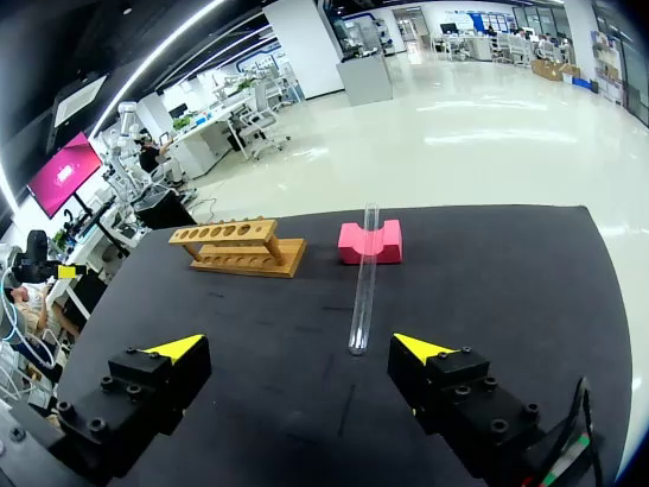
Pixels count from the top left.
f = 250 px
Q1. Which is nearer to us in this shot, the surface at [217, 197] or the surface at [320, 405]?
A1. surface at [320, 405]

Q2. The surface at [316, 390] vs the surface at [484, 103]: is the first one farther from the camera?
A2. No

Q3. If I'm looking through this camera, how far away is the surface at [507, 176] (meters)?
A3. 1.497

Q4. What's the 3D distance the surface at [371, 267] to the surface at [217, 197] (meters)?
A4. 2.741

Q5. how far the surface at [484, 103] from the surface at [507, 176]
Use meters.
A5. 1.782

